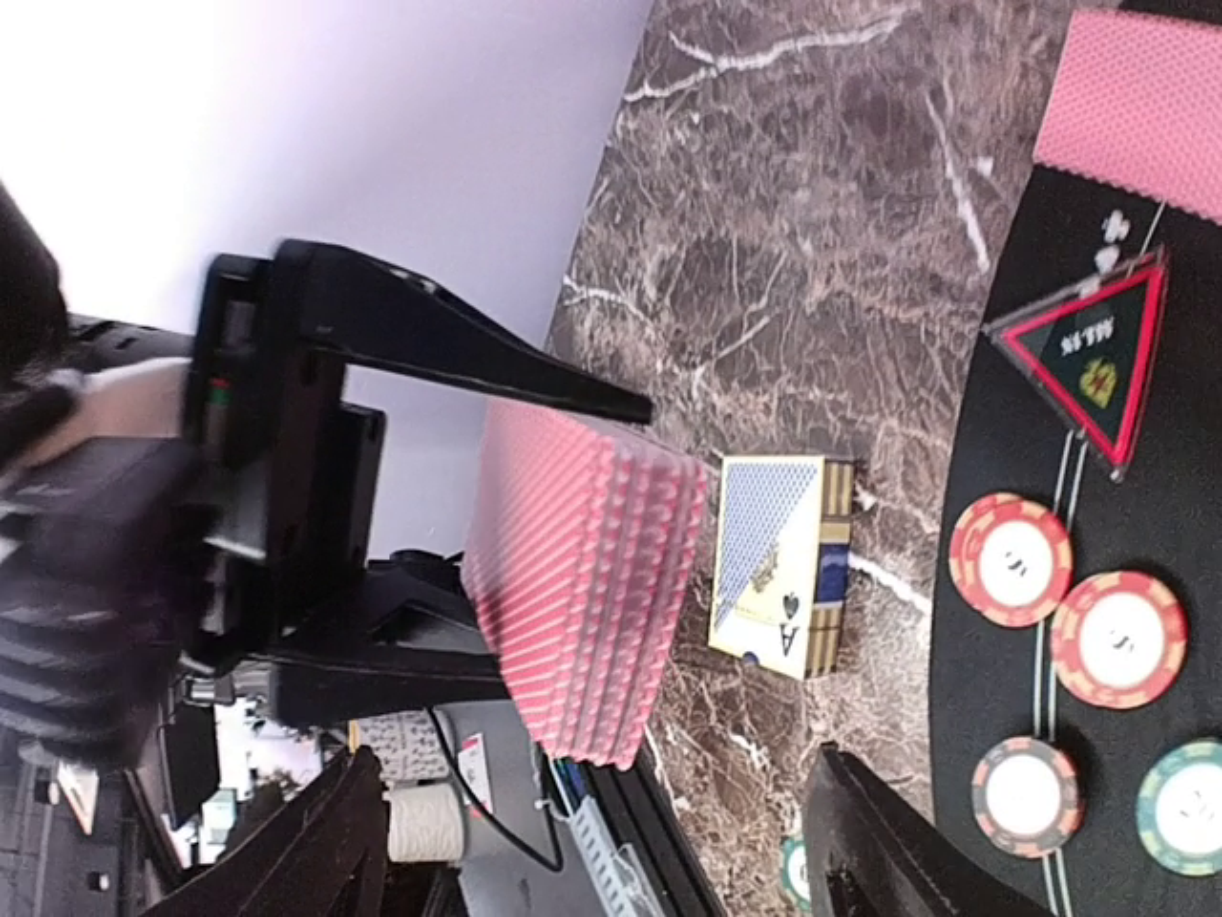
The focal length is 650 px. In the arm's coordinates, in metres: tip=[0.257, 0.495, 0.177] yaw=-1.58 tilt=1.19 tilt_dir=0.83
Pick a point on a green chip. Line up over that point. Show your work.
Green chip: pixel (791, 879)
Where the gripper would land: (1042, 673)
Offset right in the image: about -0.112 m
Offset up in the image: about -0.097 m
Image right, in the arm's axes = (cos(yaw), sin(yaw)) = (cos(-1.58), sin(-1.58)) = (-0.009, -1.000)
Image up, in the arm's axes = (-sin(yaw), cos(yaw)) = (1.000, -0.009)
Move = offset right * image right + offset up * image up = -0.112 * (-0.009, -1.000) + (-0.097) * (1.000, -0.009) = (-0.096, 0.113) m
Target = tip + move = (0.257, 0.495) + (-0.096, 0.113) = (0.161, 0.608) m
Length of the move = sqrt((-0.096)^2 + 0.113^2) = 0.148 m
Lined up before the move (within 0.02 m)? 0.148 >= 0.02, so no
